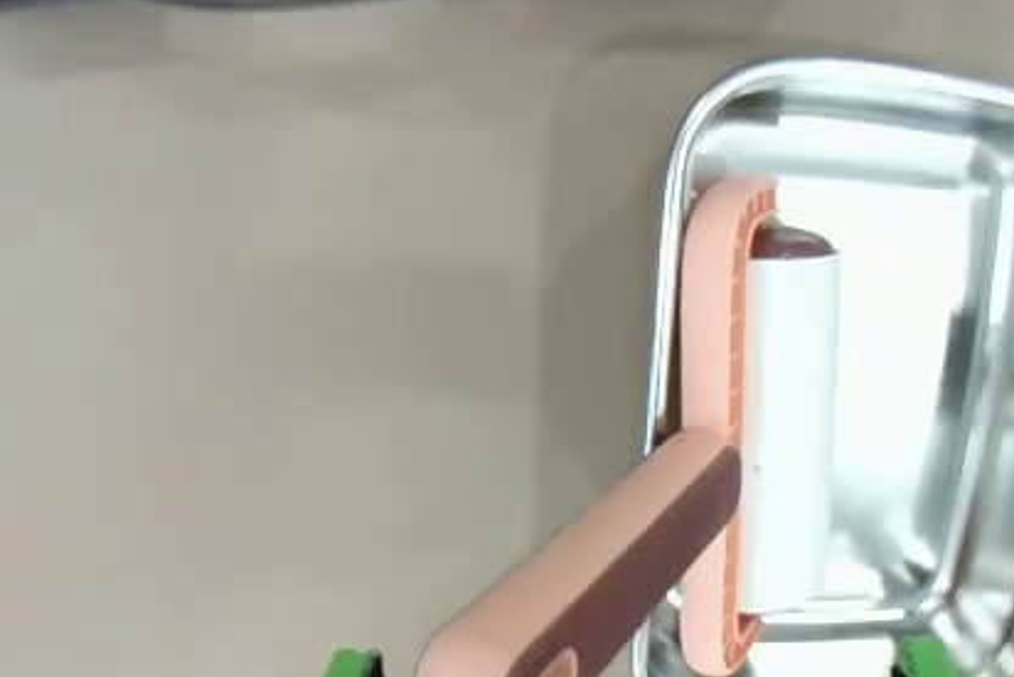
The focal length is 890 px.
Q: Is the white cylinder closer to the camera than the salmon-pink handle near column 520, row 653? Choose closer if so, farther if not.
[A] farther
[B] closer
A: [A]
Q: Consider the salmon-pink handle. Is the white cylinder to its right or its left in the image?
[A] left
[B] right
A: [B]
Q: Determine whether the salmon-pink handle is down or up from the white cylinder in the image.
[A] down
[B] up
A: [A]
